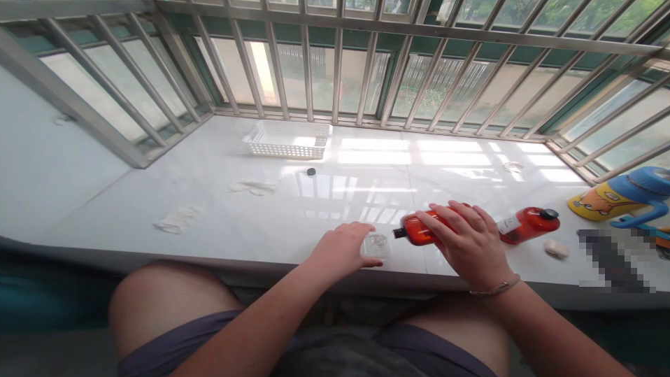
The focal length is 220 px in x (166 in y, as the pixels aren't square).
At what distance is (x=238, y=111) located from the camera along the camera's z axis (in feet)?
2.835

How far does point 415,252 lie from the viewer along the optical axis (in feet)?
1.621

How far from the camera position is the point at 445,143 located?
0.786 meters

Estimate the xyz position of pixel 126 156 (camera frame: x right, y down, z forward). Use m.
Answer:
(-0.556, -0.118, 0.614)

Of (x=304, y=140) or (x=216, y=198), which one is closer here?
(x=216, y=198)

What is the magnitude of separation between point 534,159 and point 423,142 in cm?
42.6

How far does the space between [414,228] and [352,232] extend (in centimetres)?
11.3

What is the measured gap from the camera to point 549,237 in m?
0.521

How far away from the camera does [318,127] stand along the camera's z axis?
750 mm

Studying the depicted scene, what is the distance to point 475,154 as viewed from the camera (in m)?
0.751

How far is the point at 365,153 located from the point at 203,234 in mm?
541

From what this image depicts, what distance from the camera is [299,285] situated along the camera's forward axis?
34.6 centimetres

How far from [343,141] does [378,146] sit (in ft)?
0.431

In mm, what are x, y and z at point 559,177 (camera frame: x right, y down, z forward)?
(808, -53, 712)

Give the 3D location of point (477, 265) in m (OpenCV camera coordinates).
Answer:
(0.208, 0.145, 0.316)

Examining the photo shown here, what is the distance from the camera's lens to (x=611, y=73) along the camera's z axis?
569 millimetres

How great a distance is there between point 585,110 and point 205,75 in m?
1.409

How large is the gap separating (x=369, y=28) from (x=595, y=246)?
36.00 inches

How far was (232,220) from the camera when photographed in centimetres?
55.4
